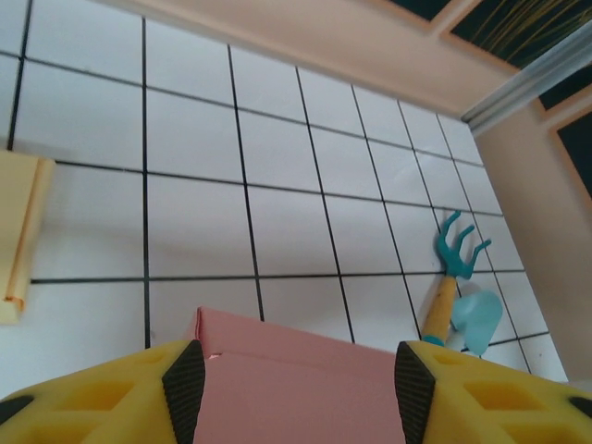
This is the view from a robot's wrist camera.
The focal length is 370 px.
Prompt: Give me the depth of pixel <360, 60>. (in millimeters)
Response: 568 millimeters

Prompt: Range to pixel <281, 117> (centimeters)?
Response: 45.2 centimeters

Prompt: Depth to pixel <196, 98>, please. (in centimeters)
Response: 39.6 centimeters

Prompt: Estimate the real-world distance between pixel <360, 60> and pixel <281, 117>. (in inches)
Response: 8.1 inches

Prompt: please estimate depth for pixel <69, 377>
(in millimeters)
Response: 71 millimeters

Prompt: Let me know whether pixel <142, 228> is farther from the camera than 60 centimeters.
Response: no

